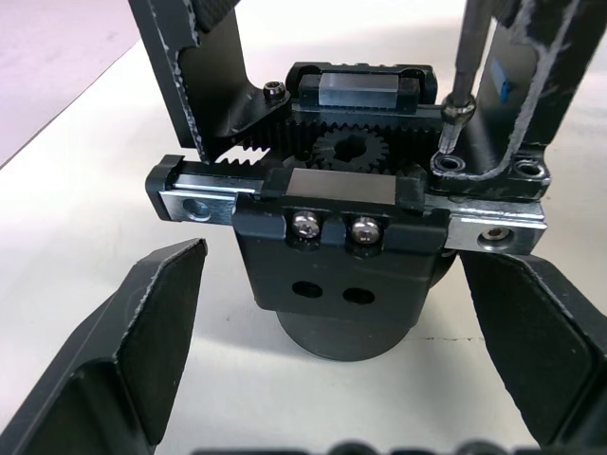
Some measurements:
Prompt: the point at (190,255) vs the point at (243,351), which is further away
Response: the point at (243,351)

Prompt: Which is nearer to us in this shot, the point at (31,406) or the point at (196,257)?
Response: the point at (31,406)

Prompt: What depth does the camera see the point at (174,358) at (meters)?
Response: approx. 0.078 m

Prompt: Can you tell if the point at (448,410) is more than 0.22 m away from the camera?
Response: no

